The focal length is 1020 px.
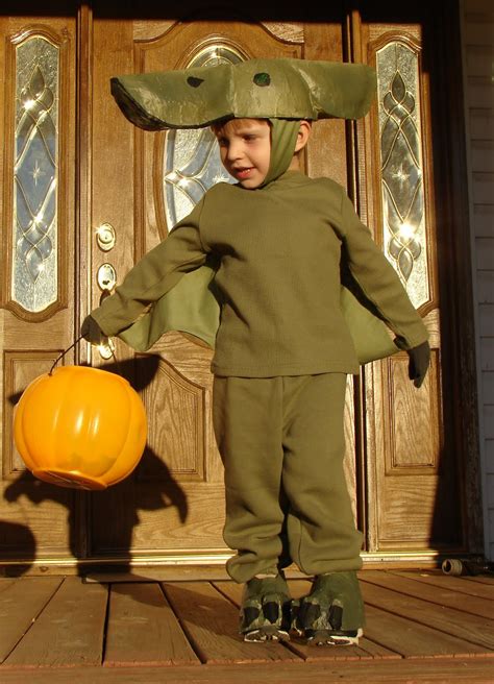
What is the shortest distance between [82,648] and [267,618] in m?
0.49

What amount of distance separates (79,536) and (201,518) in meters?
0.54

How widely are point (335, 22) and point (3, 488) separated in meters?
2.66

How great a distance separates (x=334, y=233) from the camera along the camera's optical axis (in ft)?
9.62

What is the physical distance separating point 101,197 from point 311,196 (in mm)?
1997

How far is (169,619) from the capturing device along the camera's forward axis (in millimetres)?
3123

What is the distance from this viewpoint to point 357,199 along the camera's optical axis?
15.5 ft

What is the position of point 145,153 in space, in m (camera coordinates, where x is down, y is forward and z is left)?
(-0.88, 4.76, 0.47)

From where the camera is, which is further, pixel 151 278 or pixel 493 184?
pixel 493 184

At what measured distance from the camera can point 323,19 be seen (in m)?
4.90

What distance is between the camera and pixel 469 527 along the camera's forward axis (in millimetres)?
4574

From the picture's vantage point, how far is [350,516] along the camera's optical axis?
2.85m

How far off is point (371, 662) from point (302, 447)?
0.62 meters

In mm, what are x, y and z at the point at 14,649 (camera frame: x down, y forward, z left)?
(788, 2625, 598)

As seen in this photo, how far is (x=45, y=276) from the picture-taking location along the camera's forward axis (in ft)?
15.3

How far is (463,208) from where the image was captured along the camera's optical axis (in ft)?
15.5

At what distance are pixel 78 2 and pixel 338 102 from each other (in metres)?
2.26

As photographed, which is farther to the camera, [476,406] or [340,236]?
[476,406]

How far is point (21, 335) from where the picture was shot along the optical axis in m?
4.59

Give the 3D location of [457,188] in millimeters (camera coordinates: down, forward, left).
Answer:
(-713, 4746, -974)

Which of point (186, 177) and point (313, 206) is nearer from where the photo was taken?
point (313, 206)
